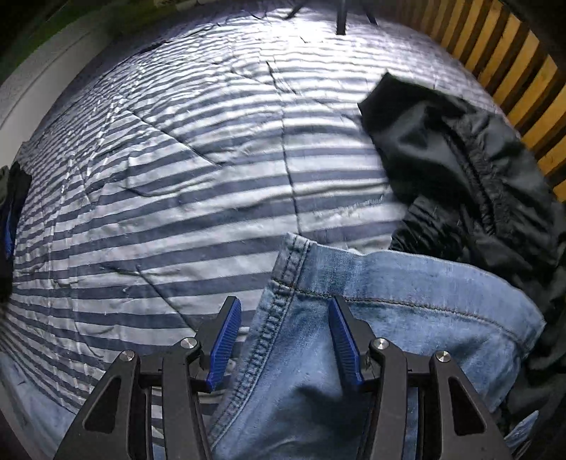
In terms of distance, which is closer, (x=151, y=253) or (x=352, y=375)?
(x=352, y=375)

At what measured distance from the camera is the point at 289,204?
139 millimetres

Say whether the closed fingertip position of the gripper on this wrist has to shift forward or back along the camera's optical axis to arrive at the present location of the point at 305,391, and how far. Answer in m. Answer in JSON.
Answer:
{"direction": "back", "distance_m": 0.043}

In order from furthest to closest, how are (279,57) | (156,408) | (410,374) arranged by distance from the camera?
(279,57) > (156,408) > (410,374)

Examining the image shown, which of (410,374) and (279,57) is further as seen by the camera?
(279,57)

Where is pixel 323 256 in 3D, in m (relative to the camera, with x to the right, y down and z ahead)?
(0.021, 0.005, 0.113)

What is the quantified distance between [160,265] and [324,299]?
10.8 cm

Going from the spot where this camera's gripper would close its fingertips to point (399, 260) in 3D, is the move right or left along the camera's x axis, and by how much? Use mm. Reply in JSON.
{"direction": "right", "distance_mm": 57}

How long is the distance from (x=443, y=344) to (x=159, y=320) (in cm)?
16.7

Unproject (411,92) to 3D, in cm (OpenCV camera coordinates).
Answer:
(10.0, -12.0, 11.9)

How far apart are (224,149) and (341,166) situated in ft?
0.293

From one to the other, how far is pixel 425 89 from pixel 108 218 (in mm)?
288

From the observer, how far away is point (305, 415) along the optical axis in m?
0.082

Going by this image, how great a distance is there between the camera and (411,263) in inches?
3.80

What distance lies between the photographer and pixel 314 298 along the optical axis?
11.0cm

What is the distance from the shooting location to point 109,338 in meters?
0.121

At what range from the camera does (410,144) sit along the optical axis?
0.399ft

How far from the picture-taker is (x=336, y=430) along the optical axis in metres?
0.076

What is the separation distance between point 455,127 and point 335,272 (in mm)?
152

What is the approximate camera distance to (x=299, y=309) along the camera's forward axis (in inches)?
4.32

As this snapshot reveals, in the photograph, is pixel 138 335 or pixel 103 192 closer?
pixel 138 335

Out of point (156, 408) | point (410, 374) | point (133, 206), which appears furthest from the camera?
point (133, 206)

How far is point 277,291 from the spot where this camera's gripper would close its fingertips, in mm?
20

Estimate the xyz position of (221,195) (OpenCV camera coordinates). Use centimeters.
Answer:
(-4.2, -3.4, 14.4)

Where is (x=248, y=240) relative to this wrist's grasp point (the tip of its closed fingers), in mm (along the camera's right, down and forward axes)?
(-23, -40, 5)

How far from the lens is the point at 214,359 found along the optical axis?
7.0 cm

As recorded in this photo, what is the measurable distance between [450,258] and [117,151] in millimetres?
303
